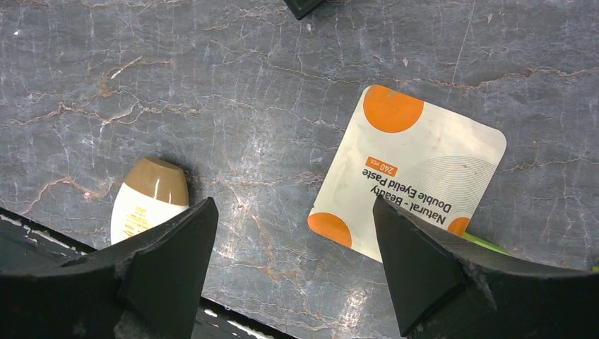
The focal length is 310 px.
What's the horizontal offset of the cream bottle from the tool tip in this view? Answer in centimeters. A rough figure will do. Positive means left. +11
